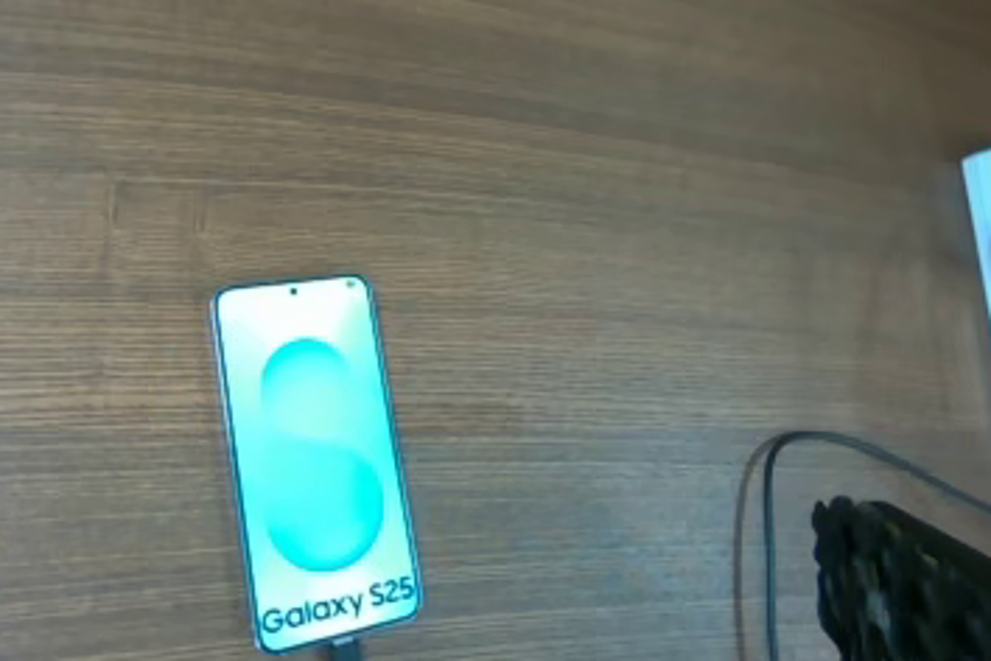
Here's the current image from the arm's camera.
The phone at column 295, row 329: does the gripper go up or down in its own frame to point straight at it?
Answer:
down
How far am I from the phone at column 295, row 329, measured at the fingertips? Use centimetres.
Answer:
29.4 cm
